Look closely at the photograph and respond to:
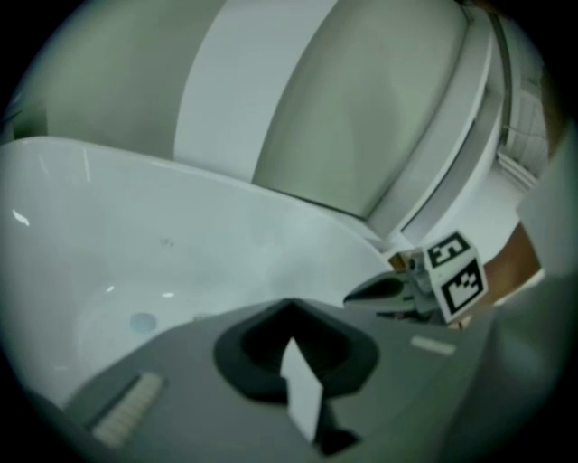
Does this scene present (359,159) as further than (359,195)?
No

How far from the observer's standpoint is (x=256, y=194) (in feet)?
1.016

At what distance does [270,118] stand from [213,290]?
555 millimetres

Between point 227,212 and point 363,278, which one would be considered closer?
point 227,212

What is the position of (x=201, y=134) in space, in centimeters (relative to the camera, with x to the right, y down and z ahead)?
(-19.2, -21.4, 22.9)

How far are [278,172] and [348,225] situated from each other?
0.447 m

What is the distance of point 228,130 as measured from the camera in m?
0.245

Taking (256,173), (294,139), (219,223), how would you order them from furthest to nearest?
(256,173), (294,139), (219,223)

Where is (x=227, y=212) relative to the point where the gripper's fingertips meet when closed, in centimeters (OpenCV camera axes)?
(-15.7, -10.1, 19.7)

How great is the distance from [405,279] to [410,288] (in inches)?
0.85

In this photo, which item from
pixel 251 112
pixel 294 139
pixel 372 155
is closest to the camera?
pixel 251 112

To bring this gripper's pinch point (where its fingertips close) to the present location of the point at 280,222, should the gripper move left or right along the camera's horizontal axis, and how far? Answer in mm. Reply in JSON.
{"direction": "left", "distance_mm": 33}

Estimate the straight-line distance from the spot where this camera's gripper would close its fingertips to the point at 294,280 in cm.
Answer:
38.9

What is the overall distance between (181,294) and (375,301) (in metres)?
0.543

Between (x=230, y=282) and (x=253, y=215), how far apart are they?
27.9 cm

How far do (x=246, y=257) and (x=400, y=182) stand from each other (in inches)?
36.13

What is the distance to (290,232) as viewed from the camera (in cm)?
39.4

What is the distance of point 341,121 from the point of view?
0.415 metres

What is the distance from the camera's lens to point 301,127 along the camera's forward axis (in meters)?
0.408

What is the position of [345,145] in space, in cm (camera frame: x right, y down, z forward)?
(23.3, -36.3, 48.8)

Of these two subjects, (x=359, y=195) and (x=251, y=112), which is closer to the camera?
(x=251, y=112)

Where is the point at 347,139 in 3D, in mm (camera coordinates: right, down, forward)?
(237, -379, 471)

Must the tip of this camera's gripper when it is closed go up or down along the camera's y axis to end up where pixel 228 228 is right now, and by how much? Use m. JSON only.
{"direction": "up", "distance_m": 0.063}

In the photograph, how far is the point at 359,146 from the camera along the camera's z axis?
0.500m

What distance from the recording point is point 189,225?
11.41 inches

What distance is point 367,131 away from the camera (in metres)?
0.456

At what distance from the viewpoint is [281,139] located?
16.77 inches
